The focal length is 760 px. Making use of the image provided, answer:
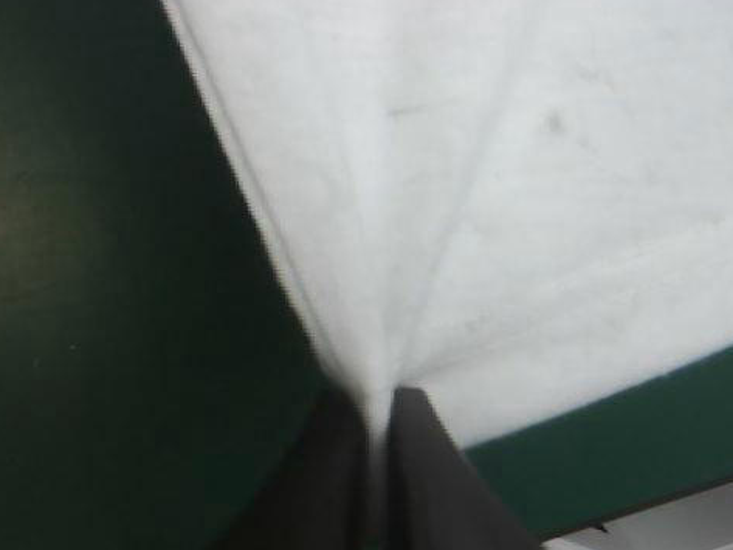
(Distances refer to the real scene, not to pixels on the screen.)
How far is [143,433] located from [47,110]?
7.7 cm

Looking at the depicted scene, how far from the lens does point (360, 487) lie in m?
0.102

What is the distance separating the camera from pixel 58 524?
19.1 centimetres

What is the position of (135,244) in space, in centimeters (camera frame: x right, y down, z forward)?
(-5.1, -0.7, 17.1)

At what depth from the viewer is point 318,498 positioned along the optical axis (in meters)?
0.086

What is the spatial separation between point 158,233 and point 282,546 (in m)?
0.108

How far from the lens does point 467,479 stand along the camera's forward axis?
0.295 feet

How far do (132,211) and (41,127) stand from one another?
25mm

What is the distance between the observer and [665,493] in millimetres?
197

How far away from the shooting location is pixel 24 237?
16.8 centimetres

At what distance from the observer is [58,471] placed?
18.7cm

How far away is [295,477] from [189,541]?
4.71 inches

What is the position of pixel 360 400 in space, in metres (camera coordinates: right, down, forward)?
(-0.001, 0.018, 0.112)

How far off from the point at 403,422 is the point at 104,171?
0.097 metres

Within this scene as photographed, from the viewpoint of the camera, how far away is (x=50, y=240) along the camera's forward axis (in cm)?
16.9

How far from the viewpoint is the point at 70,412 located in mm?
182

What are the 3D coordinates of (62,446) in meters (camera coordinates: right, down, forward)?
(-0.072, 0.040, 0.185)
